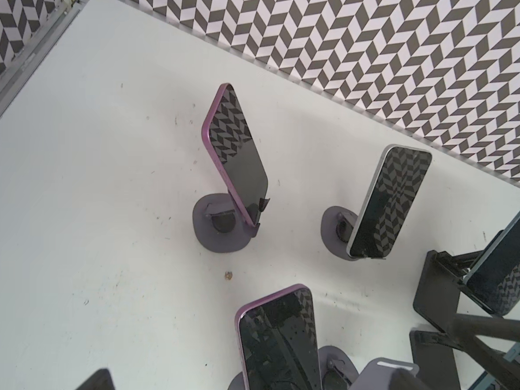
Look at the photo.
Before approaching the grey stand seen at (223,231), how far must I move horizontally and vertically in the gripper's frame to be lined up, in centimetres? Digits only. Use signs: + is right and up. -2.1, -12.3
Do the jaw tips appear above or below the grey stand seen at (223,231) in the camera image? below
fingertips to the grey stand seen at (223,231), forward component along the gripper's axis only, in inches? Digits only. 11.4
